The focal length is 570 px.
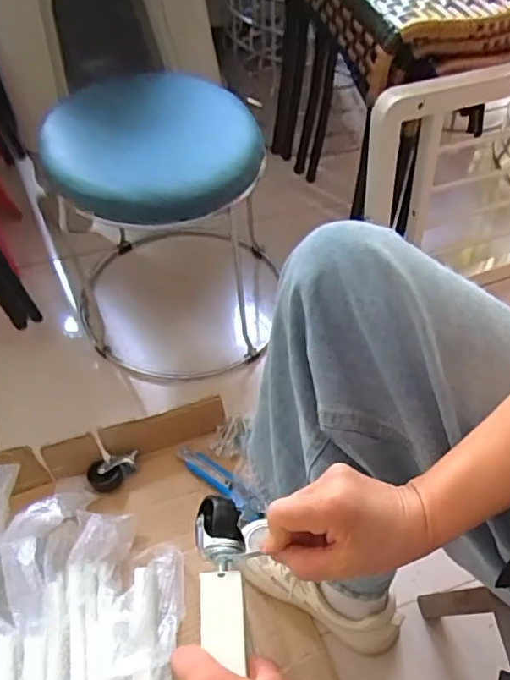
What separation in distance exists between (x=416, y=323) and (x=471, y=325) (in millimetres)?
42

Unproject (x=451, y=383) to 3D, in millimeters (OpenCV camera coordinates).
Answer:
(144, 35, 406)

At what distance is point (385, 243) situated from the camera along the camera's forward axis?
44.9 cm

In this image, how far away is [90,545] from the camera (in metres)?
0.718

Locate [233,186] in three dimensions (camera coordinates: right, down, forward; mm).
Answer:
(-19, -177, 827)

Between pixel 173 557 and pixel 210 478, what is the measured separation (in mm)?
140

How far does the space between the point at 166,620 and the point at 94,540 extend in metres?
0.140

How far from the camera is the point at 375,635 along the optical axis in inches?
23.97

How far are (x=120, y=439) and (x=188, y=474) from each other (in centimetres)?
10.7

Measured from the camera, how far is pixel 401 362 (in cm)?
42.1

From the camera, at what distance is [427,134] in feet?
2.906

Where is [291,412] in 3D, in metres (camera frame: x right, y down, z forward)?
(0.037, 0.075, 0.548)

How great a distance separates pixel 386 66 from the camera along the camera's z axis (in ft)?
2.741

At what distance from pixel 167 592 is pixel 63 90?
3.015 ft

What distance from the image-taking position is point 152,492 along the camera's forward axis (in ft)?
2.710

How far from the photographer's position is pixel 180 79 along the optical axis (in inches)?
36.14

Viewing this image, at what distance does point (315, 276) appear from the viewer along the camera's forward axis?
1.464 ft
